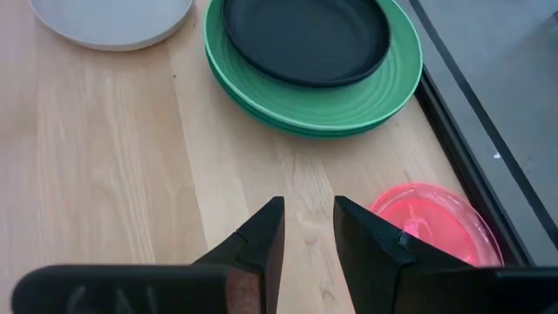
<question>Does the ray from the fingers go within 2.5 centimetres of the green large plate at pixel (343, 109)?</question>
<answer>No.</answer>
<question>Is the black plate at pixel (315, 42) left or right of the robot hand?</question>
<answer>Right.</answer>
<question>Where is the black plate at pixel (315, 42) vertically relative to where my hand is pointing, in the wrist camera image? A rough figure will do.</question>
<answer>Up: 7 centimetres.</answer>
<question>Along the approach axis only, how far from the fingertips to the green large plate at pixel (343, 109)? A rough figure will do.</question>
<answer>20 centimetres.</answer>
<question>Can you tell how far the black plate at pixel (315, 42) is from the camera? A rough figure will do.</question>
<answer>33 centimetres.</answer>
